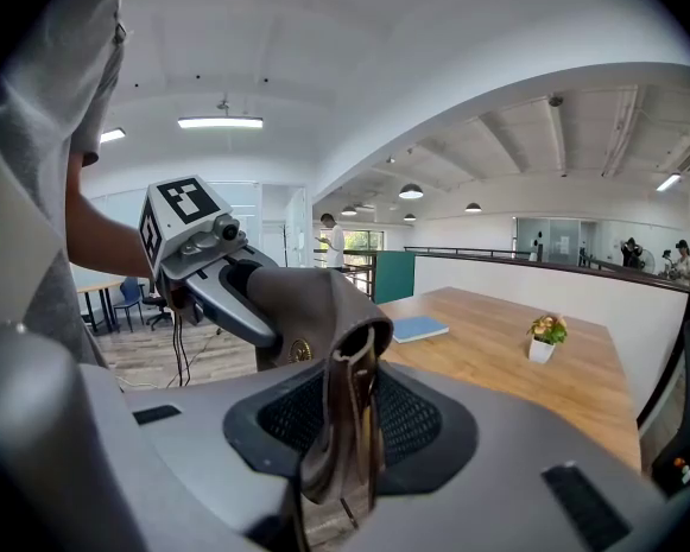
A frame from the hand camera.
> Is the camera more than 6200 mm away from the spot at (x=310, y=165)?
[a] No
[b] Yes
[a]
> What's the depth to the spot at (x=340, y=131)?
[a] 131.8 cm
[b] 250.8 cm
[b]
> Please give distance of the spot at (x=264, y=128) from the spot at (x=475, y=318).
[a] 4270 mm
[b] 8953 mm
[a]
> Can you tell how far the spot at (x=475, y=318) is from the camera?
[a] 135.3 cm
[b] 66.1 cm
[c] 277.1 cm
[b]
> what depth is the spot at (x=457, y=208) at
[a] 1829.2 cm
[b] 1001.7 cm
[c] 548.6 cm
[c]
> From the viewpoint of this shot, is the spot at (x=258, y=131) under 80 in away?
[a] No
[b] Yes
[a]
